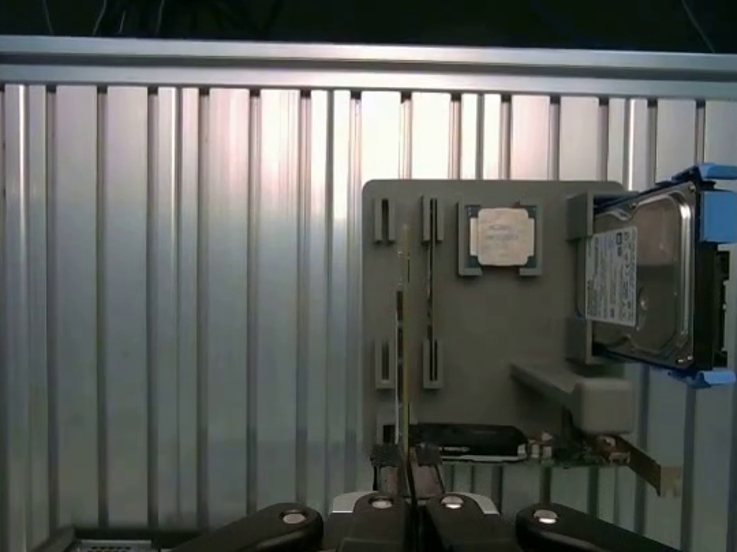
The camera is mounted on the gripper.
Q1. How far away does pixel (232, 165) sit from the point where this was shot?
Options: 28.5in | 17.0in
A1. 17.0in

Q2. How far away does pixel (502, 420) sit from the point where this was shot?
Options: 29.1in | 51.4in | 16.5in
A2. 16.5in

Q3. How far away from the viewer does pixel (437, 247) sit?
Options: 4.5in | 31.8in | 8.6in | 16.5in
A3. 16.5in

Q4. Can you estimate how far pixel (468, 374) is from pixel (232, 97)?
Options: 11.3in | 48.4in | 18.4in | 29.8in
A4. 11.3in

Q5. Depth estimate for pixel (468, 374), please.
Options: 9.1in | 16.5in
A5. 16.5in

